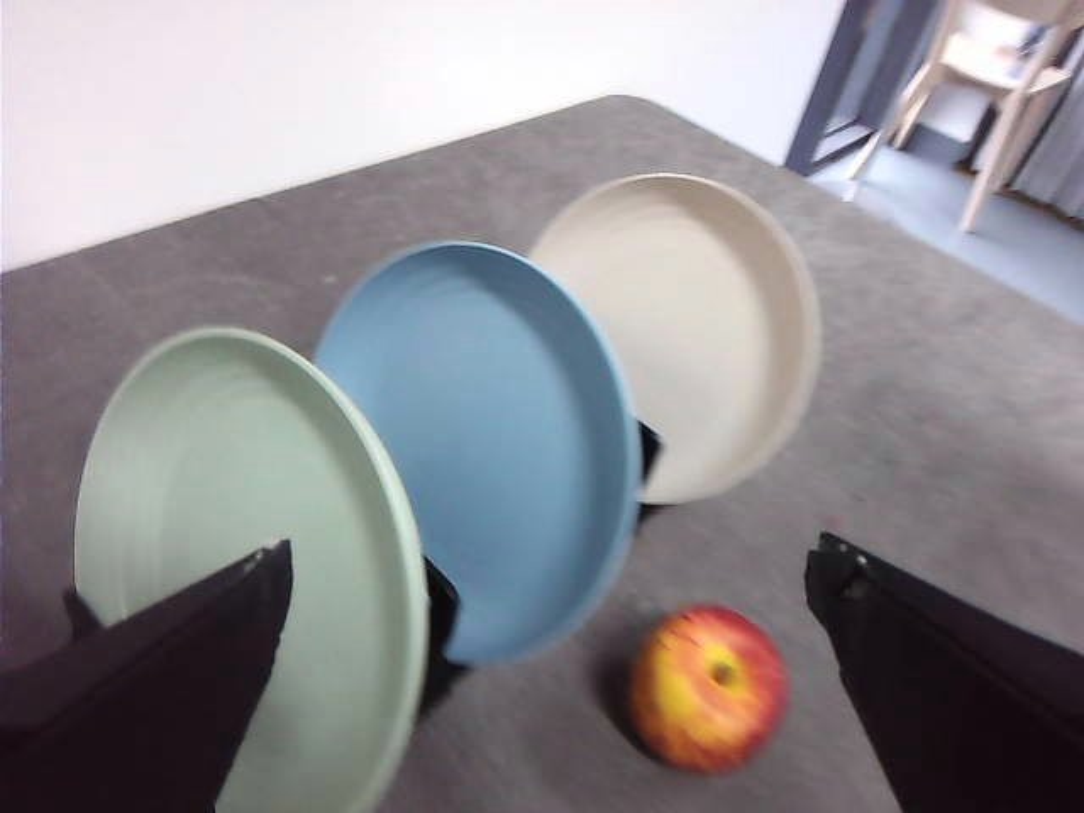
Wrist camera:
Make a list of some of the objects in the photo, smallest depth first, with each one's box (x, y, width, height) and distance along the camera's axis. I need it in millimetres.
1. light green plate: [75, 329, 352, 484], 342 mm
2. red yellow apple: [630, 605, 158, 167], 354 mm
3. blue plate: [315, 242, 325, 422], 388 mm
4. beige plate: [530, 174, 291, 329], 485 mm

